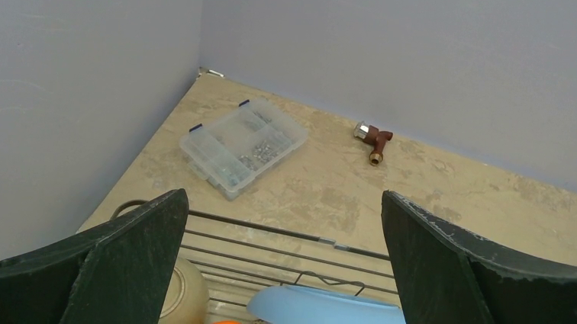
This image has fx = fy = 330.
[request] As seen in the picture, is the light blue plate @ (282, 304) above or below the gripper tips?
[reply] below
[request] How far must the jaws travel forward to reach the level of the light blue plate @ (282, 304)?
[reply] 0.9 centimetres
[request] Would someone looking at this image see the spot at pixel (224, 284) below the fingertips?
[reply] yes
